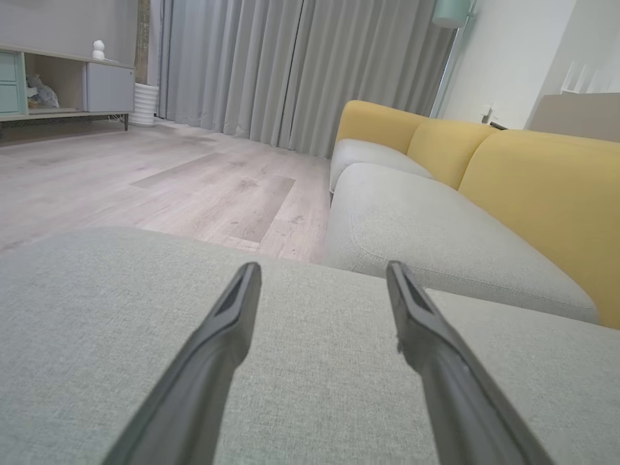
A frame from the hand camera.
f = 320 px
Pick the nearer of the surface at (154, 17) and the surface at (215, 174). the surface at (215, 174)
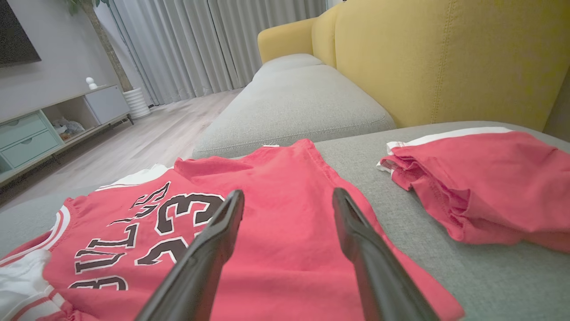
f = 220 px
Pick the nearer of the yellow backrest @ (445, 58) and the garment @ (276, 196). the garment
